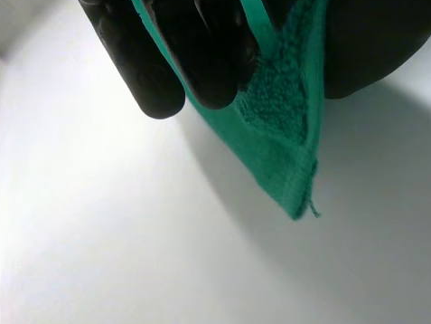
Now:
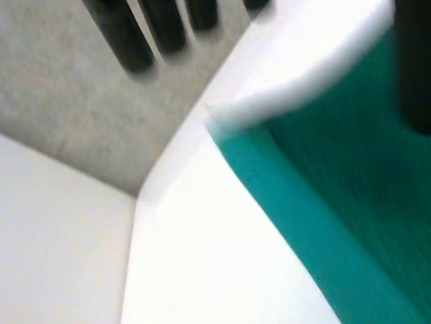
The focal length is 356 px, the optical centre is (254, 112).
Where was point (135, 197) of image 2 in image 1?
[4, 62]
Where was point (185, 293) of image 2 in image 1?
[50, 105]
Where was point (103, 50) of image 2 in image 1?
out of view
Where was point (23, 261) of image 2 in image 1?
out of view
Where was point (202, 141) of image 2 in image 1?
[79, 15]
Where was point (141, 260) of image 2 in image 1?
[10, 99]
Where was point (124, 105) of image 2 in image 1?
out of view
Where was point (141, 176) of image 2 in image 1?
[13, 43]
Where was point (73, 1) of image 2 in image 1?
out of view
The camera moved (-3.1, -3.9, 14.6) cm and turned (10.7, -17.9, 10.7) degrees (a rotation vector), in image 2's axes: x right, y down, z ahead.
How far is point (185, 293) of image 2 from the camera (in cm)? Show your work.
Same point in image 1: (50, 105)
Lens distortion: small
Without the rotation = (50, 105) rotated by (-10.7, 17.9, -10.7) degrees = (184, 194)
Disparity in y = 194 - 293 = -99 px
Pixels from centre = 194 - 112 = 82 px
Depth = (focal length * move down - pixels from centre * move ahead) / disparity = (356 * (-3.9) - 82 * 14.6) / (-99) = (-1388.4 - 1197.2) / (-99) = -2585.6 / (-99) = 26.1 cm
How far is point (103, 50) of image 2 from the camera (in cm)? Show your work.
Same point in image 1: out of view, so can't triangulate
Depth by eye ~ 51.8 cm
